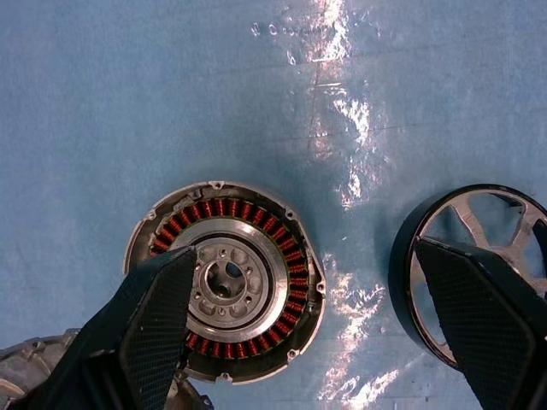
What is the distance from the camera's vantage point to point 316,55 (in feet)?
0.547

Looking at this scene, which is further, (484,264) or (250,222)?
(250,222)

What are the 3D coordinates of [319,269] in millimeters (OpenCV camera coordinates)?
(20, 27, 149)

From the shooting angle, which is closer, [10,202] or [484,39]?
[484,39]

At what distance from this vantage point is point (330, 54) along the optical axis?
16.6cm

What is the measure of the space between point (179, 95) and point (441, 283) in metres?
0.151

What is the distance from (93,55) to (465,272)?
0.650 feet

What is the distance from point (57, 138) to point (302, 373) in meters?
0.193

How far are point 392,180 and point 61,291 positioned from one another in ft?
0.666

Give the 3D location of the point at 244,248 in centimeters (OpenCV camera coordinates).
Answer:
(-1.4, 1.8, 15.6)

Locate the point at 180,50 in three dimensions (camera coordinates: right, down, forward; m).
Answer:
(-0.048, -0.082, 0.173)

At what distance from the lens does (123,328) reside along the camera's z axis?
6.3 cm

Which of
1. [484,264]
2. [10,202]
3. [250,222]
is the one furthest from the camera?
[10,202]

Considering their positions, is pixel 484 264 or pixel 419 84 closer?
pixel 484 264

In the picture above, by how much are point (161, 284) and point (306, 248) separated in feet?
0.286

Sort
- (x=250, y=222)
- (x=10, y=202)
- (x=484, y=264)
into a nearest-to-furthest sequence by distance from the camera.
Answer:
(x=484, y=264), (x=250, y=222), (x=10, y=202)

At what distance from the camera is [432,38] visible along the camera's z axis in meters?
0.159

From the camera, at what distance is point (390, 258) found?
17.8 centimetres

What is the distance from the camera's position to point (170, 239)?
0.162m

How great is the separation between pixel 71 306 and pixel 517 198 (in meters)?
0.250

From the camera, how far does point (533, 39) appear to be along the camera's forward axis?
6.12 inches

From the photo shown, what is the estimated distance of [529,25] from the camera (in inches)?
6.09

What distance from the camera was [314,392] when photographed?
193 mm
